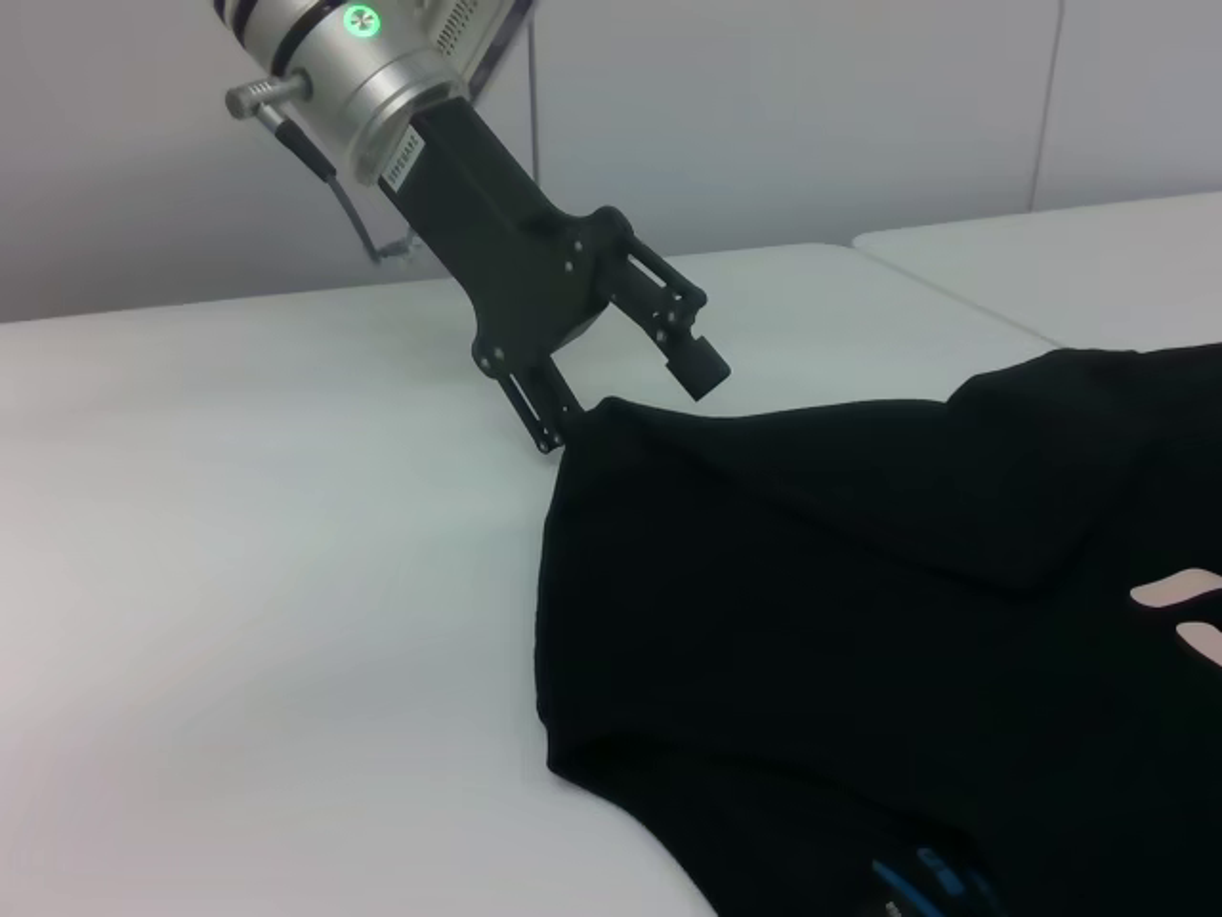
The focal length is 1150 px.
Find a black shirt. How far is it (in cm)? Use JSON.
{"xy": [846, 640], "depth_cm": 36.2}
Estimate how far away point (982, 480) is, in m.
0.459
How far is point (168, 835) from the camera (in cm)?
29.2
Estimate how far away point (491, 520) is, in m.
0.439
